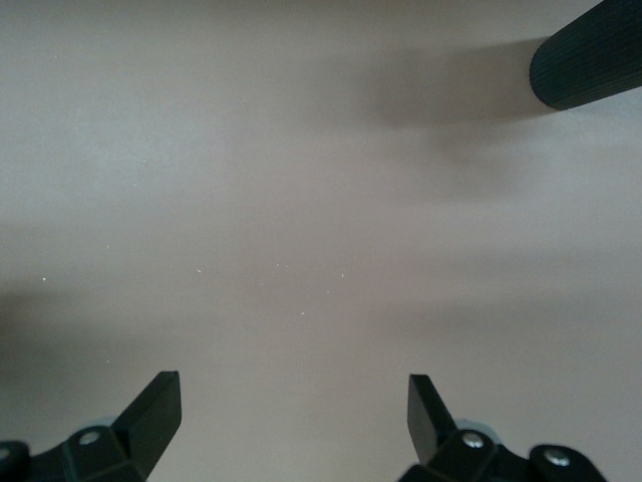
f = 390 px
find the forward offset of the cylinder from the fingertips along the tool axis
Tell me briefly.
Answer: Approx. 237 millimetres.
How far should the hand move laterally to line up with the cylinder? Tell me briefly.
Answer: Looks like 274 millimetres right.
